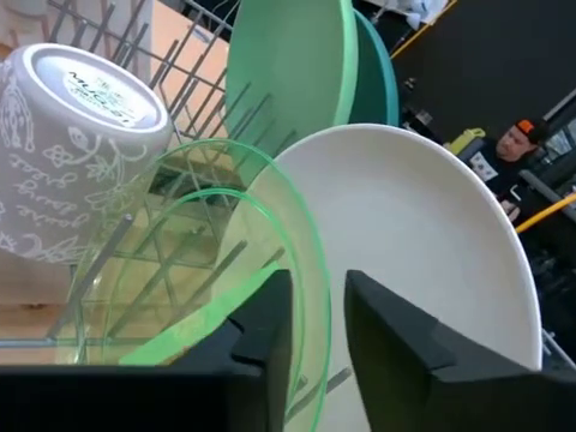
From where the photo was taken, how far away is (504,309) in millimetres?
148

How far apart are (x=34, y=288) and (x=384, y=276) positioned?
22.4 cm

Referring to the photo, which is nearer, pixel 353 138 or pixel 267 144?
pixel 353 138

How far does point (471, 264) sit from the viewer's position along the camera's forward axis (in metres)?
0.163

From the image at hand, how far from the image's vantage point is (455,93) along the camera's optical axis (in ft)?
10.377

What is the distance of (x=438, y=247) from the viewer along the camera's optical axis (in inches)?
7.07

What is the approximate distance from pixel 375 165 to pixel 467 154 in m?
2.003

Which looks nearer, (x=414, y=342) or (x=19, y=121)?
(x=414, y=342)

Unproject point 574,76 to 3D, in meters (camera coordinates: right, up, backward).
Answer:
(2.016, 0.986, -2.800)

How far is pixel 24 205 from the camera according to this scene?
0.199m

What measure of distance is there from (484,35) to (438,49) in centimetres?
33.5

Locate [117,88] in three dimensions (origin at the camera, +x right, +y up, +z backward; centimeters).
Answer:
(-10.1, 7.5, -22.4)

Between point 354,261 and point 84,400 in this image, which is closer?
point 84,400

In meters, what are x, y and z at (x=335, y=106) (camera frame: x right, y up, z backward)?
(0.038, 0.088, -0.314)

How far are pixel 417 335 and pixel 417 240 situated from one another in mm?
129

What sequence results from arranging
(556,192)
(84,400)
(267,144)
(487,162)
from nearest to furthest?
(84,400) → (267,144) → (556,192) → (487,162)

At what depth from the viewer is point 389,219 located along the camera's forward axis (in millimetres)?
201

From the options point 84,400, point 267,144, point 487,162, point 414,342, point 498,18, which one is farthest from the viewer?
point 498,18

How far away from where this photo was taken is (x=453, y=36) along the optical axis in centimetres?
319.3

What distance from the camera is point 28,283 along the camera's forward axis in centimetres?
24.8

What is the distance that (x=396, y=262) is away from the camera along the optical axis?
0.197 meters

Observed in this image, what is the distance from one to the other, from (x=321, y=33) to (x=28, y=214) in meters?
0.274
